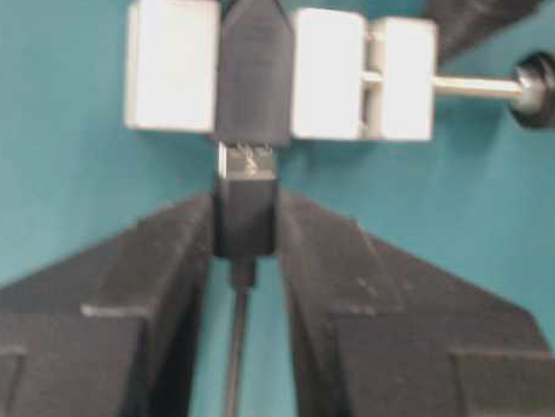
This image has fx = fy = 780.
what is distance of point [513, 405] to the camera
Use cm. It's about 7.4cm away.
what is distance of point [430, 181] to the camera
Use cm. It's about 20.7cm away.
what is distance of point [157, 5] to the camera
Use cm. It's about 16.9cm away.
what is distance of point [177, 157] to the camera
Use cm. It's about 18.7cm away.
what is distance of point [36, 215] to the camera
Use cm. It's about 18.0cm away.
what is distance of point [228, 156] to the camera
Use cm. It's about 17.1cm away.
